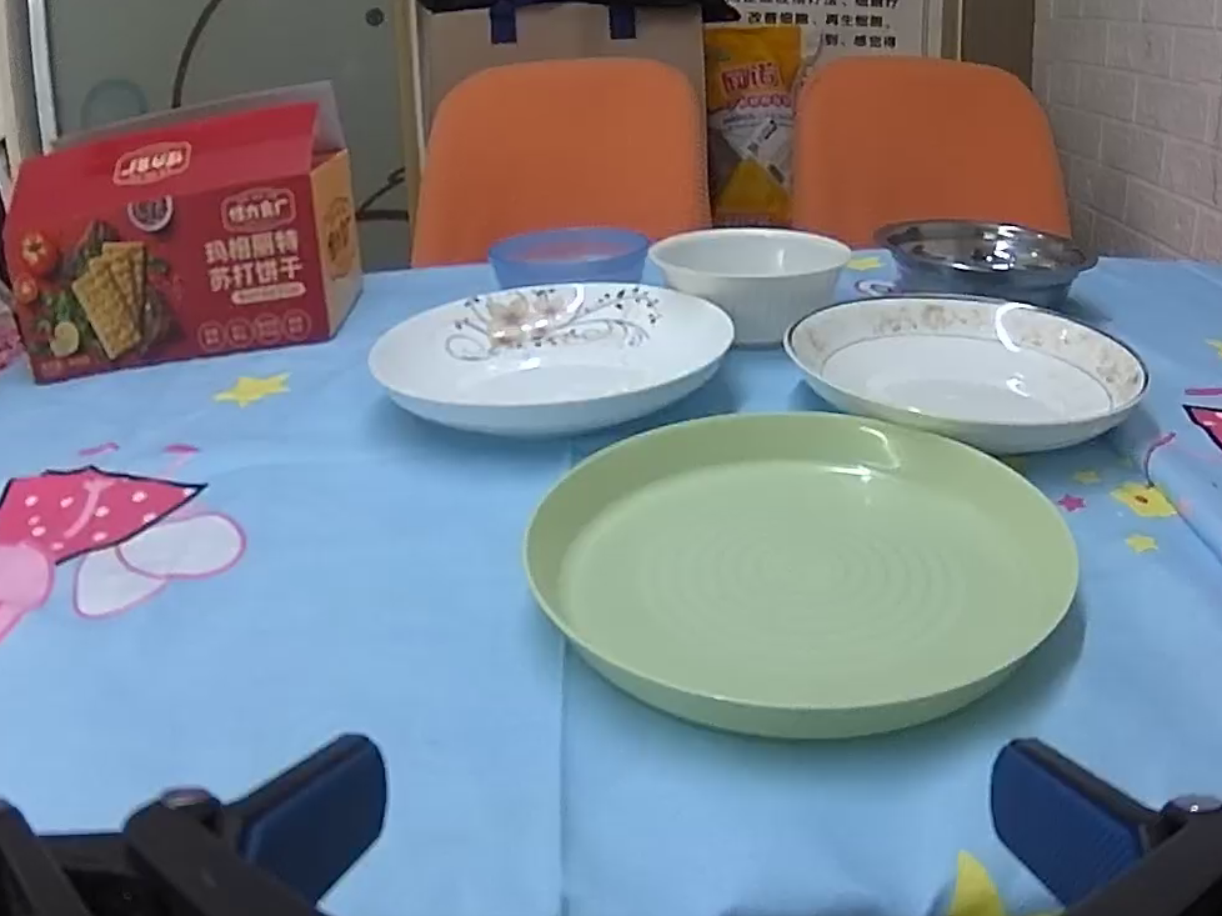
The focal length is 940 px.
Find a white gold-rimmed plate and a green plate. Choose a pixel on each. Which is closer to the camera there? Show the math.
White gold-rimmed plate: pixel (540, 361), depth: about 48.3 cm
Green plate: pixel (762, 575), depth: about 30.6 cm
Depths: 30.6 < 48.3
Closer: green plate
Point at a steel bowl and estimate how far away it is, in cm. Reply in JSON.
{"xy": [942, 265], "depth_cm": 50.7}
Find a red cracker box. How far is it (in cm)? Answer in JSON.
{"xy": [206, 231], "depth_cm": 49.1}
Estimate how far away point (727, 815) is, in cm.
21.7
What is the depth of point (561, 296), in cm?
51.4
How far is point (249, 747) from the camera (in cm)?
23.4
